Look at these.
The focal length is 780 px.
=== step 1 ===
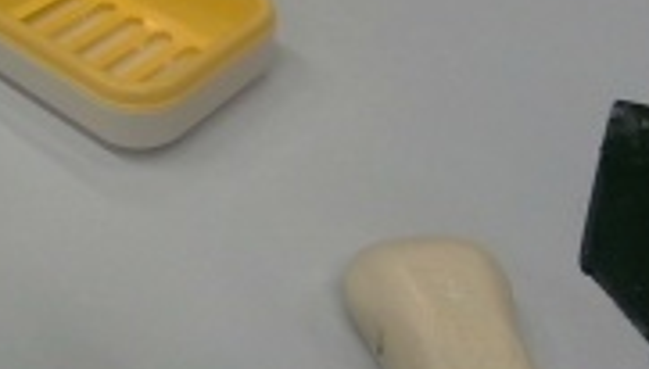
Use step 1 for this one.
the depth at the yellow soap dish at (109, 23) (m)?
around 0.335 m
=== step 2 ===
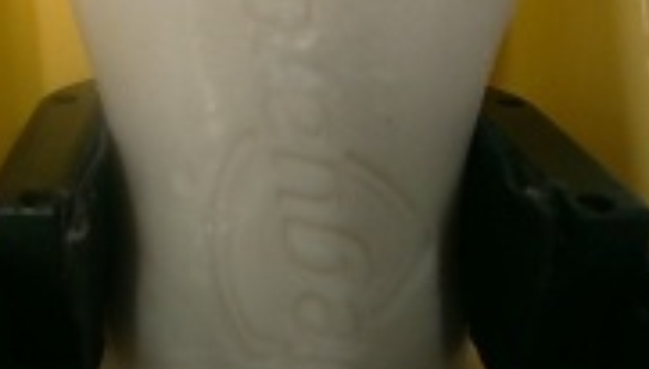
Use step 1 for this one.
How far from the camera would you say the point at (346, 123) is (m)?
around 0.325 m
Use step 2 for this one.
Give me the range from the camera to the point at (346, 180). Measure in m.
around 0.071 m
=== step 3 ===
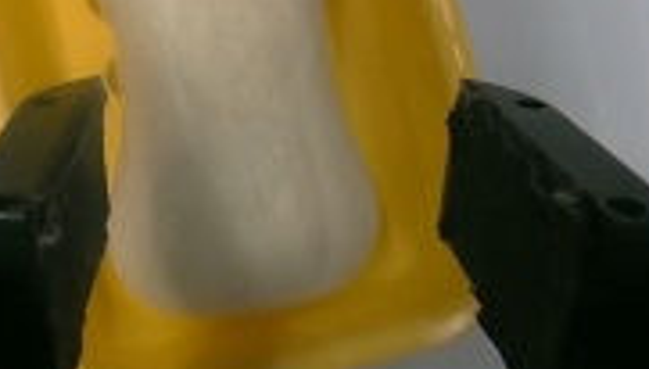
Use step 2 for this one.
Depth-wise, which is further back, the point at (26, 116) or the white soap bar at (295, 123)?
the point at (26, 116)
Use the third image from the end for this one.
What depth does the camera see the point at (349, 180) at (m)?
around 0.303 m
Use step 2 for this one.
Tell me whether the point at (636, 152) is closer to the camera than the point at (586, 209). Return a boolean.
false
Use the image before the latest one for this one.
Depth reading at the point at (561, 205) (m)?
around 0.074 m
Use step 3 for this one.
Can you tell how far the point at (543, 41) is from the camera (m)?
around 0.195 m
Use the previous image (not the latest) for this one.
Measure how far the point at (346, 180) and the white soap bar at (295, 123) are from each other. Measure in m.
around 0.007 m
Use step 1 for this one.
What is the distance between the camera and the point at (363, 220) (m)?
around 0.291 m
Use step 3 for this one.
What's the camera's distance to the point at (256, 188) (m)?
around 0.135 m
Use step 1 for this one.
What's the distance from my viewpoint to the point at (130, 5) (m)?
around 0.347 m
